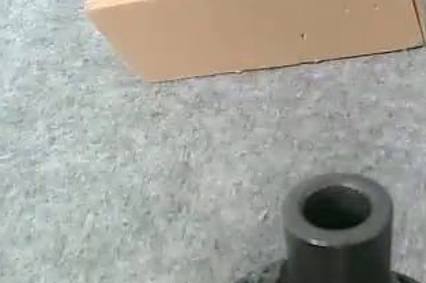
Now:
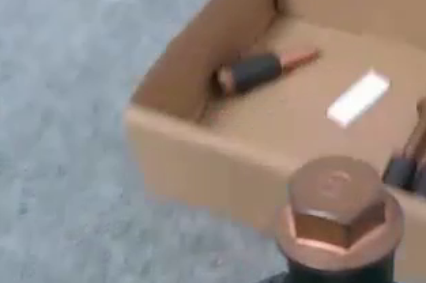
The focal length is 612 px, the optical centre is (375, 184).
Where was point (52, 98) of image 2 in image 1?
[41, 51]
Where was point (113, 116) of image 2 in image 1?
[95, 42]
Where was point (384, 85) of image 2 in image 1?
out of view
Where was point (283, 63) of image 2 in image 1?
out of view
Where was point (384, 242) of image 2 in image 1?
moved
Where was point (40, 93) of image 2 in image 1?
[30, 52]
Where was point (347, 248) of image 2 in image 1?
moved
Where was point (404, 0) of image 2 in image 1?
out of view
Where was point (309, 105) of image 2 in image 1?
out of view
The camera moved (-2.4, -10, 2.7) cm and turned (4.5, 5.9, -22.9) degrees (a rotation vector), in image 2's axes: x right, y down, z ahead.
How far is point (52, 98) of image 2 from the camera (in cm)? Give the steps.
In image 1: (41, 51)
Lens distortion: small
Without the rotation = (41, 51) rotated by (-4.5, -5.9, 22.9) degrees = (38, -42)
Parallax in y = -42 - 98 = -140 px
Pixels from centre = -42 - 184 = -226 px
Depth = (focal length * move down - pixels from centre * move ahead) / parallax = (612 * (-10) - (-226) * 2.7) / (-140) = (-6120 - (-610.2)) / (-140) = -5509.8 / (-140) = 39.4 cm
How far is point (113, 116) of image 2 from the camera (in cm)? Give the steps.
In image 1: (95, 42)
Lens distortion: small
Without the rotation = (95, 42) rotated by (-4.5, -5.9, 22.9) degrees = (96, -27)
Parallax in y = -27 - 116 = -143 px
Pixels from centre = -27 - 184 = -211 px
Depth = (focal length * move down - pixels from centre * move ahead) / parallax = (612 * (-10) - (-211) * 2.7) / (-143) = (-6120 - (-569.7)) / (-143) = -5550.3 / (-143) = 38.8 cm
